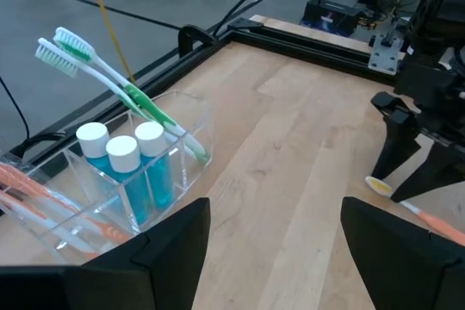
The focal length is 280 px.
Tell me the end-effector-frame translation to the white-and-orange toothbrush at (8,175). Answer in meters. Left: 0.176 meters, down: 0.021 meters, forward: 0.078 meters
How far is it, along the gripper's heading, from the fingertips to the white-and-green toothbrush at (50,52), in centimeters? Roughly 13.3 centimeters
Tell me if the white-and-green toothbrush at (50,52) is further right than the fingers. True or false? False
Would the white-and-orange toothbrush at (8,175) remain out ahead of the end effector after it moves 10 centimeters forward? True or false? False
